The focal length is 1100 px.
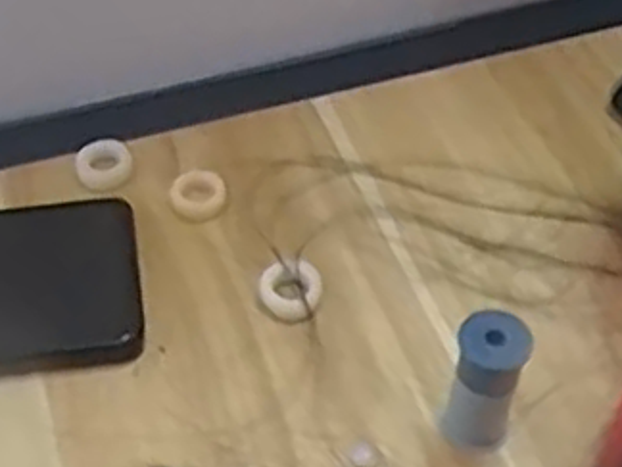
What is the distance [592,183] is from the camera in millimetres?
460

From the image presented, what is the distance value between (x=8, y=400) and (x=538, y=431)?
18.3 centimetres

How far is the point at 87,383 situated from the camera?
0.390m

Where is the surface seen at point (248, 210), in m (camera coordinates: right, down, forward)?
(-0.025, -0.009, 0.440)

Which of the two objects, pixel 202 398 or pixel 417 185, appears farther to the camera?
pixel 417 185

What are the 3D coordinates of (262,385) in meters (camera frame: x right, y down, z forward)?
(-0.017, 0.053, 0.385)

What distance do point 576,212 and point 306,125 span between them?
11.6cm

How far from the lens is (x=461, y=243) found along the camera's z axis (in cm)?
43.9

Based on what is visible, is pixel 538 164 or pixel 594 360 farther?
pixel 538 164

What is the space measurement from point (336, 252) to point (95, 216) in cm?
9.6

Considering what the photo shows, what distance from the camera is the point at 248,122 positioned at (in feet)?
1.576

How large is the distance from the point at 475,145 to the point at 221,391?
0.519 ft

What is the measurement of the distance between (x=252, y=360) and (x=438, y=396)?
0.214ft

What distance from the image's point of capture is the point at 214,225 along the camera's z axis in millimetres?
435

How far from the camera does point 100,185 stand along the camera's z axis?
44.3 centimetres

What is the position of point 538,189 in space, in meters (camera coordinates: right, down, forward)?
(0.091, -0.018, 0.457)

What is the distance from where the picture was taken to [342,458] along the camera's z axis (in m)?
0.369

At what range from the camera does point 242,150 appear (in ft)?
1.523

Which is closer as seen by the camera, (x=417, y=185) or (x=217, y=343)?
(x=217, y=343)

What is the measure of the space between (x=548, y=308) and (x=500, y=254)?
0.030 metres

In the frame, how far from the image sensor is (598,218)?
1.474 feet
